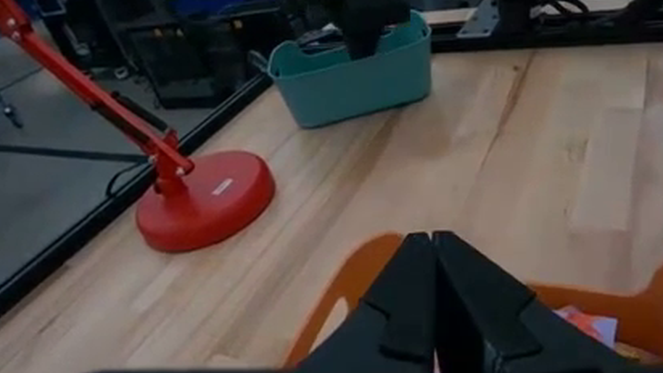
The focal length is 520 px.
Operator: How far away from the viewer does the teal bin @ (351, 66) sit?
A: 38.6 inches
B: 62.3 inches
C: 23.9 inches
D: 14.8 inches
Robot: C
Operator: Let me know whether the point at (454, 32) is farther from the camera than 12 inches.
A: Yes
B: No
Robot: A
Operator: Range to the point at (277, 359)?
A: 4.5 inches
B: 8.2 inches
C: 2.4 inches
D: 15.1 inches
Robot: D
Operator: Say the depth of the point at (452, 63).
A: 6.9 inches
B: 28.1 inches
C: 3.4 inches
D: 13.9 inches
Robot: B
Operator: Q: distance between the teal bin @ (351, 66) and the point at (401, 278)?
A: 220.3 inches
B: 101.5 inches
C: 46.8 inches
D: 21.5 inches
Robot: D
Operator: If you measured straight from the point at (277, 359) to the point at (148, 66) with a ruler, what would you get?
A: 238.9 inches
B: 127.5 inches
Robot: B
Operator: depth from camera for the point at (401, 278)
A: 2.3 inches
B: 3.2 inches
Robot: B
